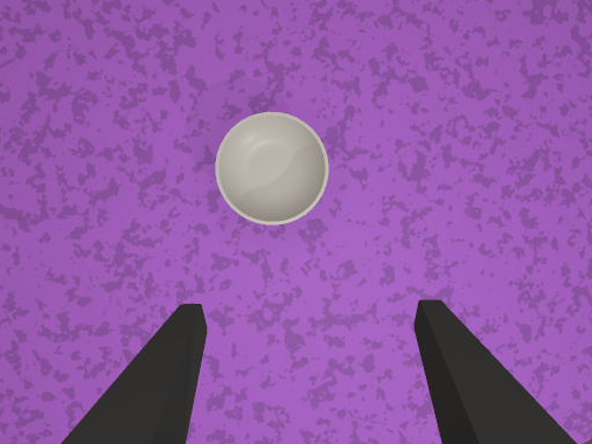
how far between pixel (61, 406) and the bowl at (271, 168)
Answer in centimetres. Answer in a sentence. They're about 29.1 cm apart.
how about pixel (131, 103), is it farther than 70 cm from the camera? no
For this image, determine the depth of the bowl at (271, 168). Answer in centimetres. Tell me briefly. Around 36.2 cm.
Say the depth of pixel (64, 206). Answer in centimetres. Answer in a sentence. That's 35.8 cm.
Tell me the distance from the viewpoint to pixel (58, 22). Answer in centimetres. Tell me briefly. Looks like 35.8 cm.
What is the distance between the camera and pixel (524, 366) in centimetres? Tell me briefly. Roughly 37.6 cm.
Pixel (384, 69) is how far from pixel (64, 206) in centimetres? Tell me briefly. ~32.3 cm
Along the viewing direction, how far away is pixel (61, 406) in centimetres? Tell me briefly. 35.9 cm.
